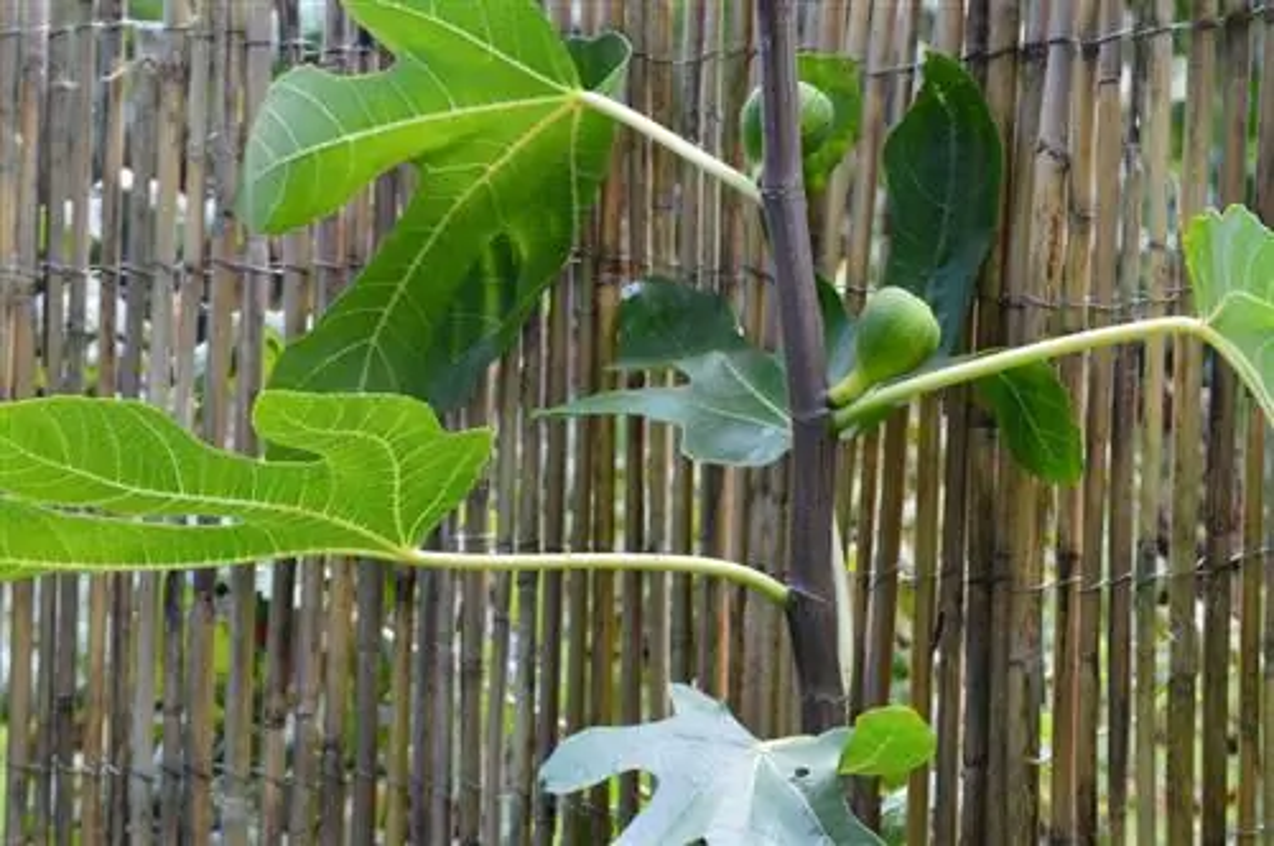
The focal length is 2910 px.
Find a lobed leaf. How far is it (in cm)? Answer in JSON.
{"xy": [944, 192], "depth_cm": 77.9}
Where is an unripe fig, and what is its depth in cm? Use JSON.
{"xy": [887, 342], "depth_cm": 69.0}
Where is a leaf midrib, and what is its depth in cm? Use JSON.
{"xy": [398, 126], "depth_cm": 78.3}
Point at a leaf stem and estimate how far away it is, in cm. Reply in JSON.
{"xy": [612, 561], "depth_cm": 69.4}
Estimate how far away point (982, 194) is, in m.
0.775
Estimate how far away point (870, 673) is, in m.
0.817
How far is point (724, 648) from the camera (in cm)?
85.0
